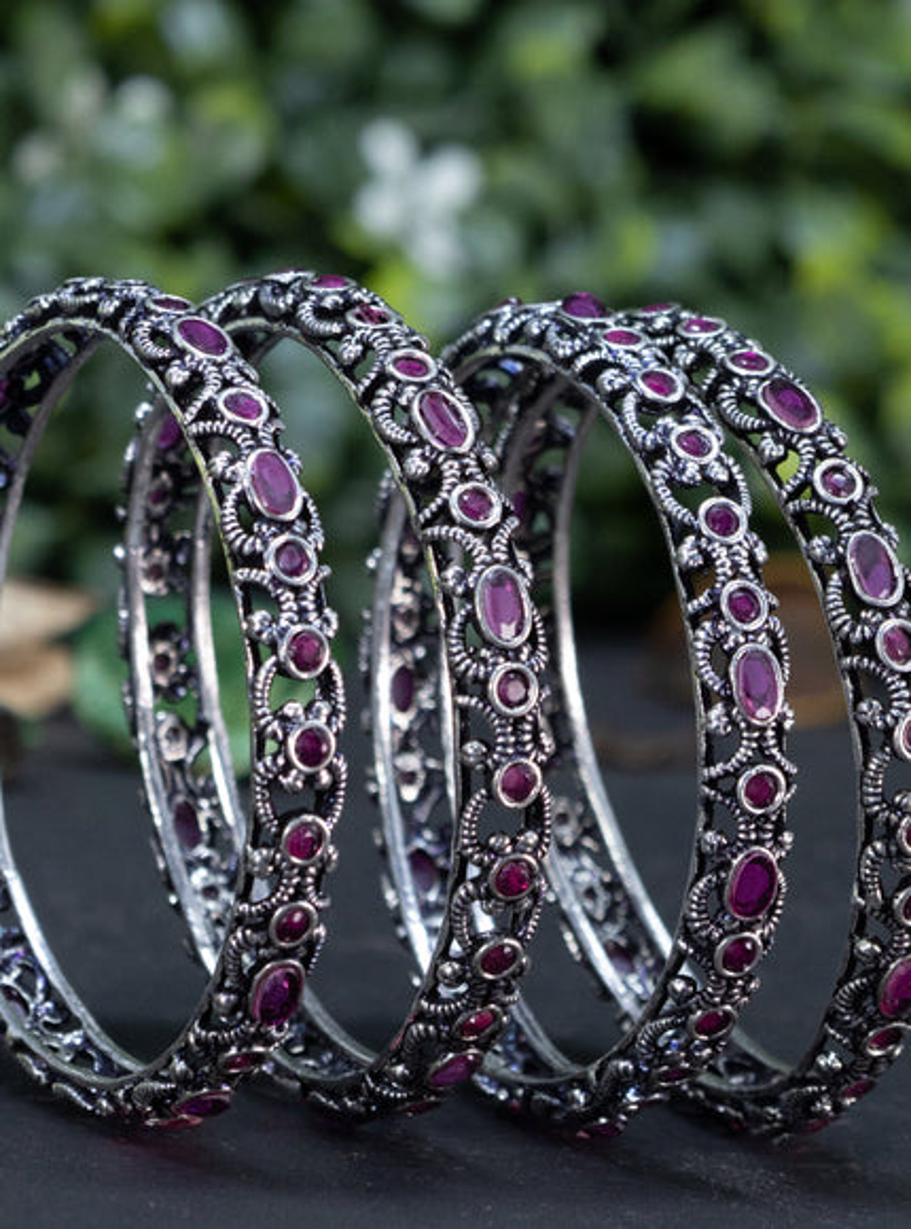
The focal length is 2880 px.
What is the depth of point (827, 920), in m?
0.321
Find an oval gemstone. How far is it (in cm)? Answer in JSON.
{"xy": [503, 607], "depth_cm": 23.9}
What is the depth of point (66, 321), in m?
0.265
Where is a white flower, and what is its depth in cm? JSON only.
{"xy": [416, 193], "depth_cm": 47.1}
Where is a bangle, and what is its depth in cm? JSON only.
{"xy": [467, 706], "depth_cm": 23.8}
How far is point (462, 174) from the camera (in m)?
0.468
